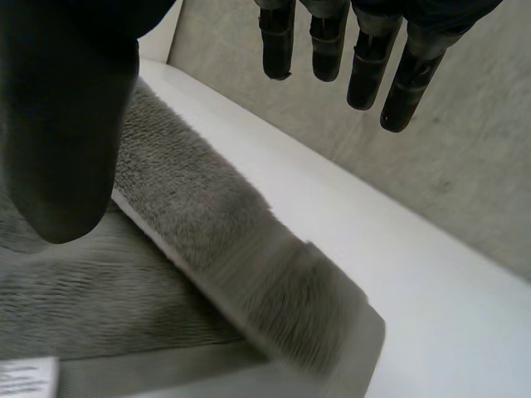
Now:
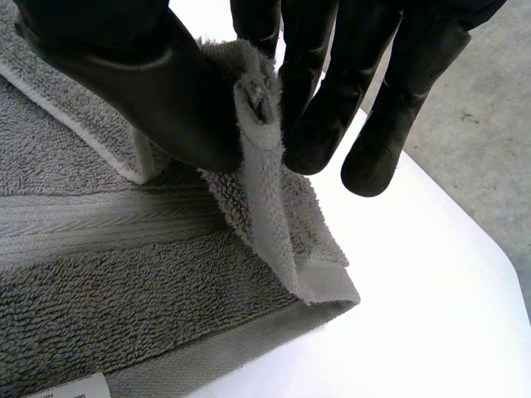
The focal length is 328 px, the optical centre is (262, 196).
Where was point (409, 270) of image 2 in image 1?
out of view
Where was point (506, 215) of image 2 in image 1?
out of view
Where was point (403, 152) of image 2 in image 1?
[517, 278]
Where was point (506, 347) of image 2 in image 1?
out of view
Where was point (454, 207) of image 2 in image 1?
out of view
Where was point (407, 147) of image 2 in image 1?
[520, 272]
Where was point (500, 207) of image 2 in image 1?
out of view
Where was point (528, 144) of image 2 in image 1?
out of view
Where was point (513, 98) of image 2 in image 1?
out of view
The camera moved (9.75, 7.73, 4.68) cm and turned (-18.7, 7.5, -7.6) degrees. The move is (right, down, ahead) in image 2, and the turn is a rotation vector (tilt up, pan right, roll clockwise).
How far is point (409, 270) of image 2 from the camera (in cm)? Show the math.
Match in image 1: out of view, so can't triangulate
Depth ≈ 34.8 cm
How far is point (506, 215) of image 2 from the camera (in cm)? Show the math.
Match in image 1: out of view, so can't triangulate
Depth ≈ 54.6 cm
